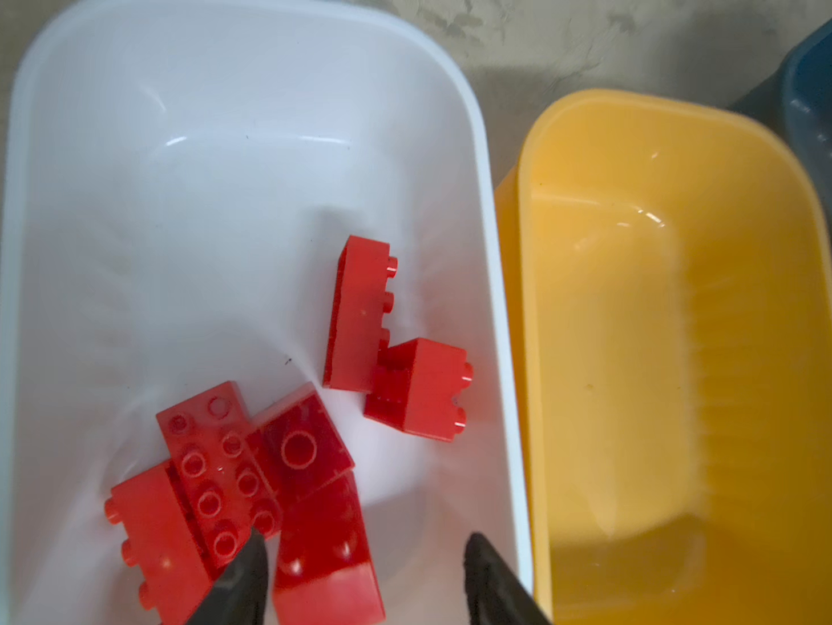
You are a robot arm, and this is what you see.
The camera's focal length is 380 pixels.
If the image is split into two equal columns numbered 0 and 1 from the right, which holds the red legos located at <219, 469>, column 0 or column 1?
column 1
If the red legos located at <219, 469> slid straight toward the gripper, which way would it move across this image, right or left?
right
